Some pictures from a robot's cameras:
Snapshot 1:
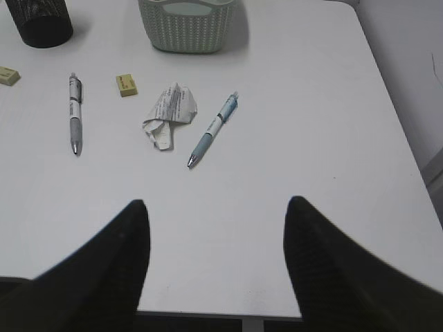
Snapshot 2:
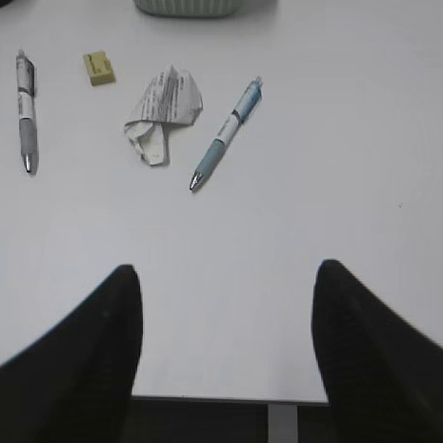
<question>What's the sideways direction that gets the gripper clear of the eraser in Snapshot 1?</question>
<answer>right</answer>
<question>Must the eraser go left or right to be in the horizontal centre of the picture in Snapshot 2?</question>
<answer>right</answer>
